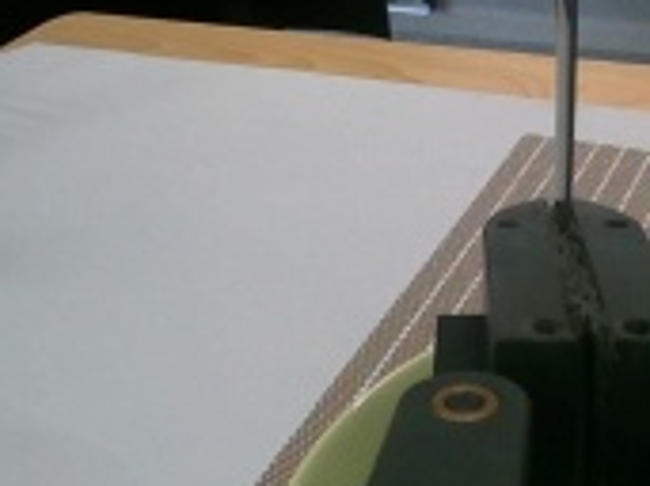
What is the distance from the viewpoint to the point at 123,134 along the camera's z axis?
19.24 inches

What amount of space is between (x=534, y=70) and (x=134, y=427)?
0.291 meters

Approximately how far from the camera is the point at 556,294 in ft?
0.275

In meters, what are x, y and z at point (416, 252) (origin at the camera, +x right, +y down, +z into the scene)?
(0.038, 0.004, 0.339)

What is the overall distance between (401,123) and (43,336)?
191 mm

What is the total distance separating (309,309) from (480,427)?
26.4cm

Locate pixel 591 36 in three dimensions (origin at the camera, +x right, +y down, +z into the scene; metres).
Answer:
(0.597, -0.467, 1.774)

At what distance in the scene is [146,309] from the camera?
14.07 inches

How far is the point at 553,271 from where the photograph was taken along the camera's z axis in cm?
8.9

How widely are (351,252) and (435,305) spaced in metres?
0.053

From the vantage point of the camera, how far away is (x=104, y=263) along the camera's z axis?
0.392 meters

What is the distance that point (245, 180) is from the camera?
418 millimetres

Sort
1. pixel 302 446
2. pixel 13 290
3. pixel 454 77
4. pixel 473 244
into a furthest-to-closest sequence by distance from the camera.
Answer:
pixel 454 77
pixel 13 290
pixel 473 244
pixel 302 446

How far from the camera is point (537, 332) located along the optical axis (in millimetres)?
78

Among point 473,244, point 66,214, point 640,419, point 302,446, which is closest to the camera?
point 640,419

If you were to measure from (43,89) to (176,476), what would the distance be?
0.357m

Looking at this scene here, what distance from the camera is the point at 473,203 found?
355 millimetres

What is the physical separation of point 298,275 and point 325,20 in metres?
1.351

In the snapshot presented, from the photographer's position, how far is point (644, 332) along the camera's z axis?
0.251 ft

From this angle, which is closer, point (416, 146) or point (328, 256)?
point (328, 256)

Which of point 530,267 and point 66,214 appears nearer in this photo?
point 530,267

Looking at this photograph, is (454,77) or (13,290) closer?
(13,290)

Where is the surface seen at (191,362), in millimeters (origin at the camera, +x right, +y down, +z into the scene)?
(-47, 45, 325)
